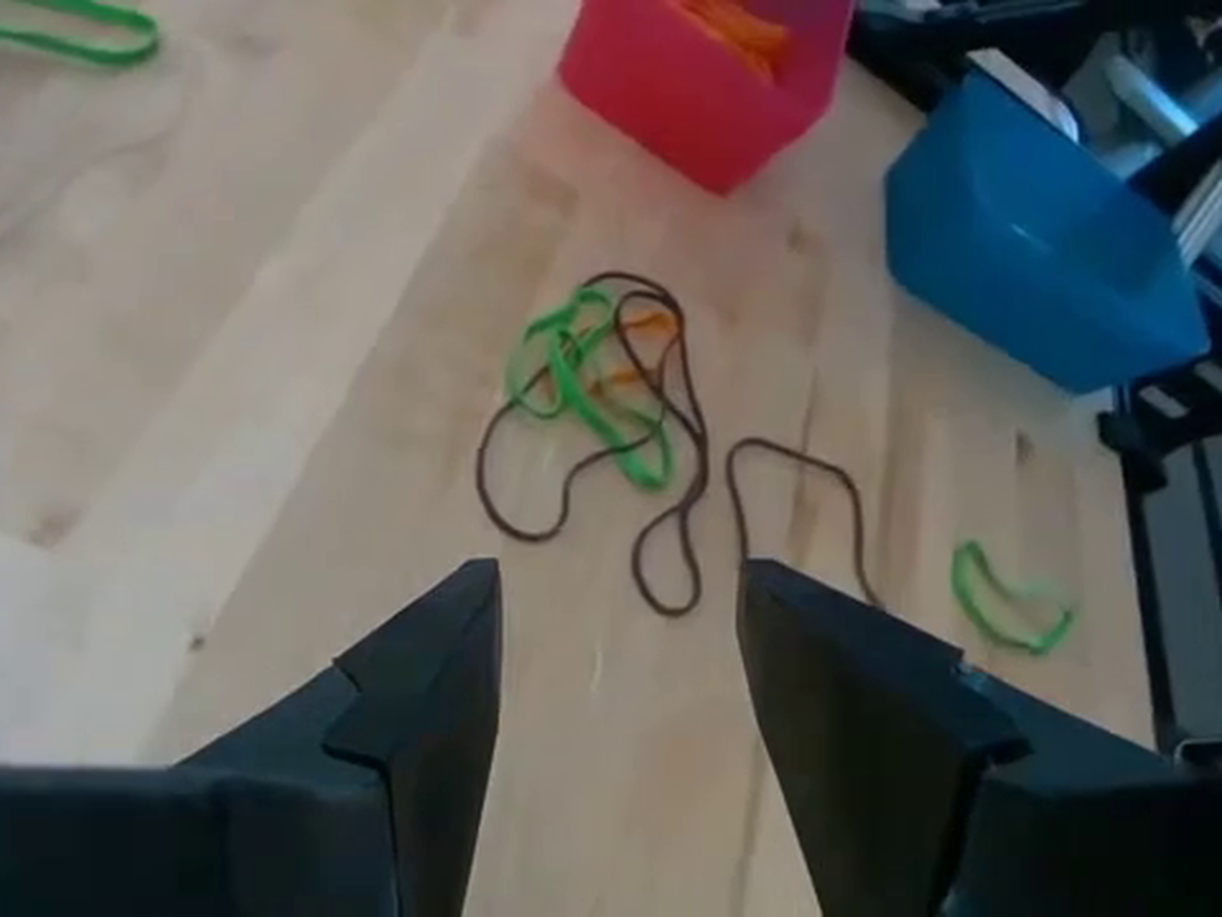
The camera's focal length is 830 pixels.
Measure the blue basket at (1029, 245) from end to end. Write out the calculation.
Physical size ≈ 19.8 cm
Opposite edges: (903, 151), (1186, 360)
Apparent size = √((1186 - 903)² + (360 - 151)²) = 352 px
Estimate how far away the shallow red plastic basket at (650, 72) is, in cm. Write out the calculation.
Physical size ≈ 12.2 cm
Opposite edges: (579, 96), (831, 96)
Apparent size = 831 - 579 = 252 px
Distance from the camera = focal length · physical size / apparent size = 830 · 12.2 / 252 = 40.2 cm
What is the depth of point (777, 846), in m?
0.29
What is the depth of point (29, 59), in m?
0.28
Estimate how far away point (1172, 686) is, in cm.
43.0
